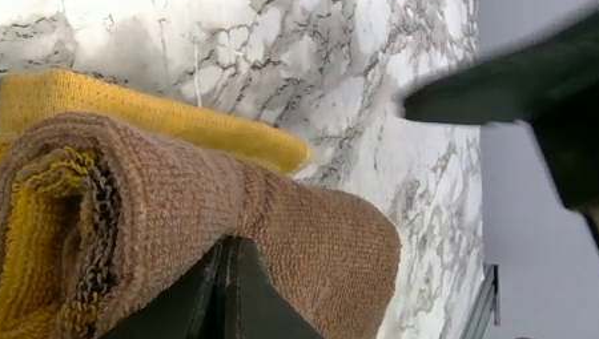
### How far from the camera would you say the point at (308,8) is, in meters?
0.264m.

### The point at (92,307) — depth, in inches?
3.8in.

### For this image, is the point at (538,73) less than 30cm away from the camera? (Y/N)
Y.

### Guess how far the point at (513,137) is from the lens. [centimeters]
73.0cm.

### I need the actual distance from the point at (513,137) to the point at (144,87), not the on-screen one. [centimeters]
64.3cm.

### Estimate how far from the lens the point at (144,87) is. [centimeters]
16.4cm.

